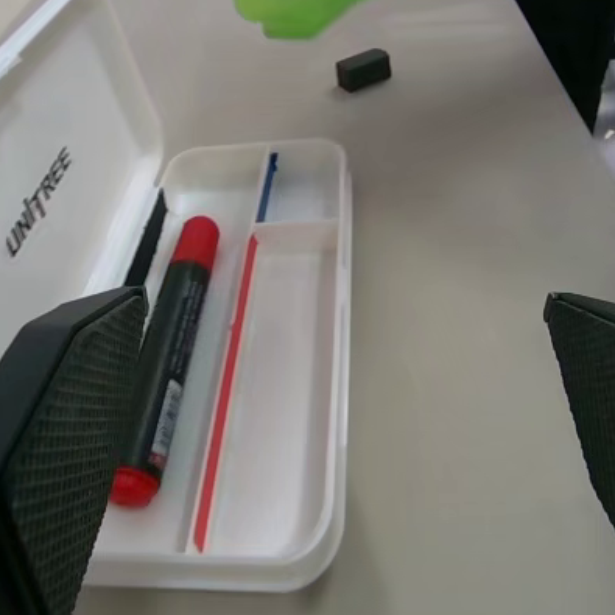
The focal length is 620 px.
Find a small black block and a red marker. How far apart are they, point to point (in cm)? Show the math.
Small black block: at (360, 70), depth ~ 33.2 cm
Red marker: at (167, 347), depth ~ 20.8 cm
Offset in the image plane ~ 15.5 cm
Depth offset = 33.2 - 20.8 = 12.4 cm
Distance = sqrt(offset in the image plane**2 + depth offset**2) = sqrt(15.5**2 + 12.4**2) = 19.8 cm
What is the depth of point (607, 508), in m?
0.084
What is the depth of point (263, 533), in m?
0.166
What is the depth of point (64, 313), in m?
0.082
